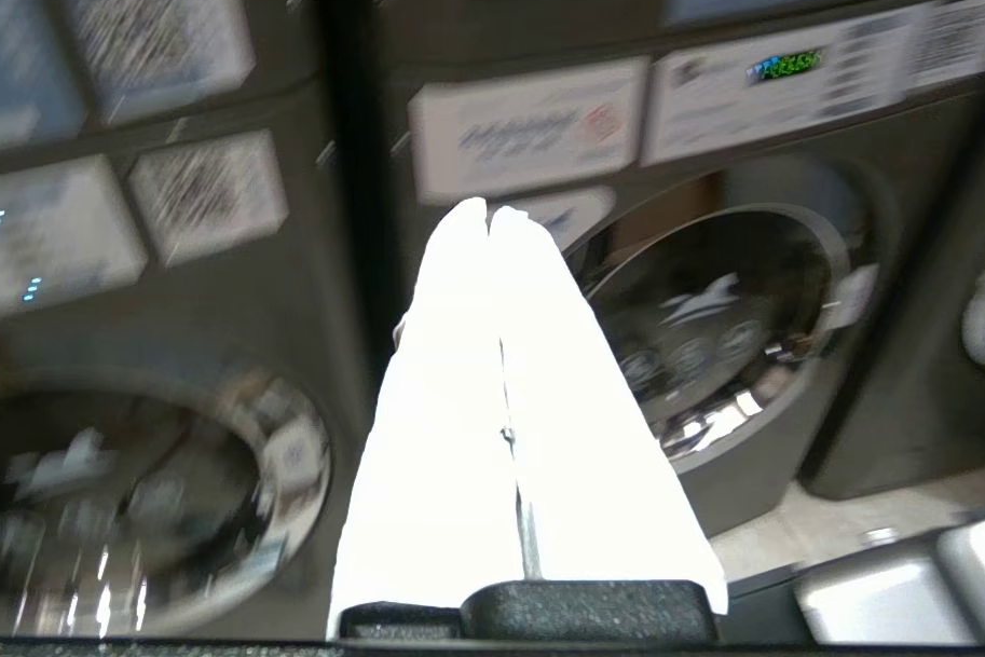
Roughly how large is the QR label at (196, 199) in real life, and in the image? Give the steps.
Actual size ≈ 11.3 cm
Endpoints: (141, 214), (280, 179)
Size in pixels = √((280 - 141)² + (214 - 179)²) = 143 px
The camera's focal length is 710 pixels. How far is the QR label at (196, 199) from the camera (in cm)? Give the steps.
Depth = focal length · actual size / size in pixels = 710 · 11.3 / 143 = 56.1 cm
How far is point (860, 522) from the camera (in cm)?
130.5
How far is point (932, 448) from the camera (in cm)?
126.1
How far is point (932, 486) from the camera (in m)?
1.35
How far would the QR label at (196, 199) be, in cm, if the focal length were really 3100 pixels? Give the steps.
Depth = focal length · actual size / size in pixels = 3100 · 11.3 / 143 = 245.0 cm
